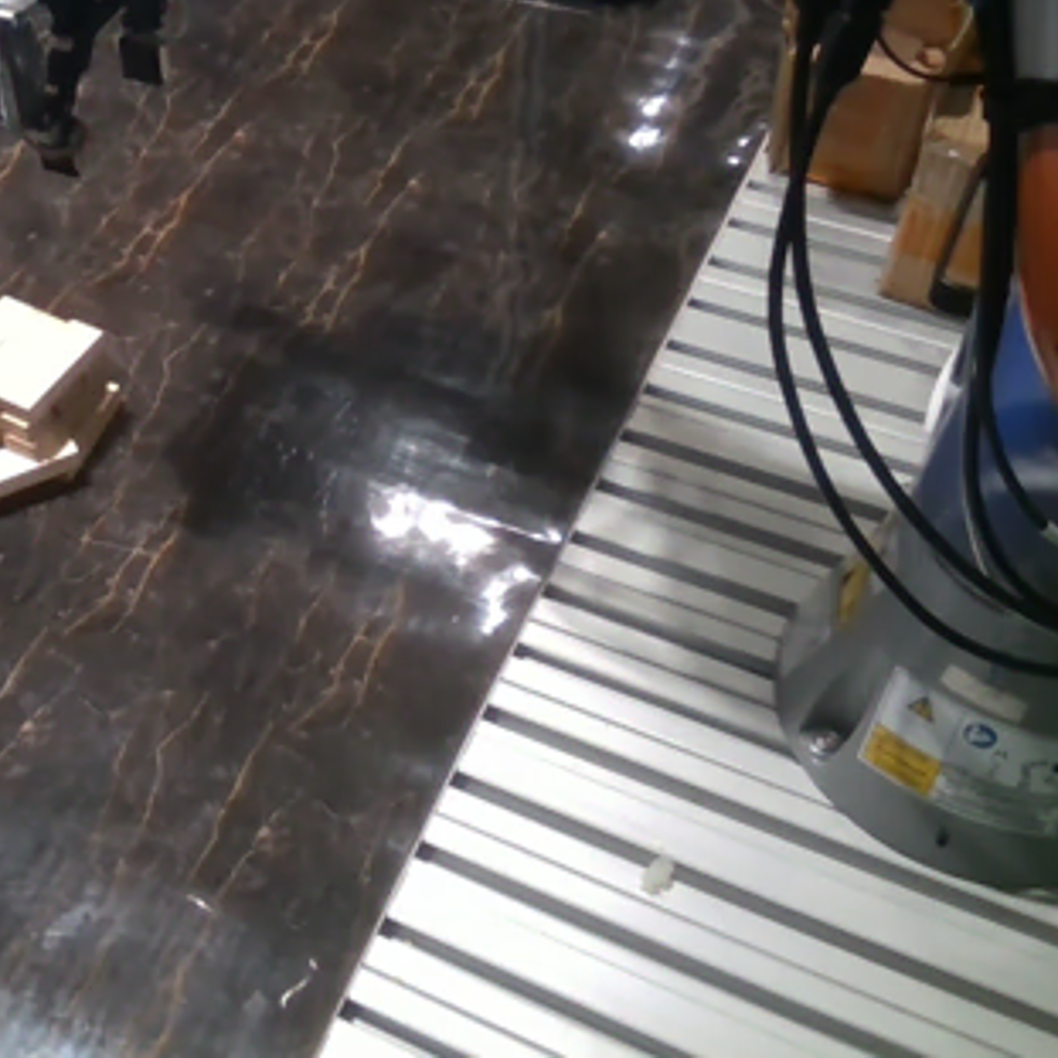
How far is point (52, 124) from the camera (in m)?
0.779
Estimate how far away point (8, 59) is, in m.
0.737
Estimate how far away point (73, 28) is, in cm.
75.8
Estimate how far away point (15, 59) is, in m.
0.732
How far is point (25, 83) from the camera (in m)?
0.738
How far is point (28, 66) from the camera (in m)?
0.734
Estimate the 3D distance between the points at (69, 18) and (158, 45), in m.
0.093
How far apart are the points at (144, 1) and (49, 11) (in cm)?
7.7
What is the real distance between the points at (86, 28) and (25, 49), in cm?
4.4
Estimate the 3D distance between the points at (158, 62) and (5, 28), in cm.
13.9
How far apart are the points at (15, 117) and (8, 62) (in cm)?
3.0
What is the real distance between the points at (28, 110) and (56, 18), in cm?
4.6
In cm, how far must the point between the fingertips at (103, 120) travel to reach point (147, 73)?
4.3
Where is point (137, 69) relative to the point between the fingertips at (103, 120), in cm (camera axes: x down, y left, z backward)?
-3.3, -1.6, -2.3
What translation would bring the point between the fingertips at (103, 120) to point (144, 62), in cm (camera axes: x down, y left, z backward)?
-3.5, -2.0, -1.7
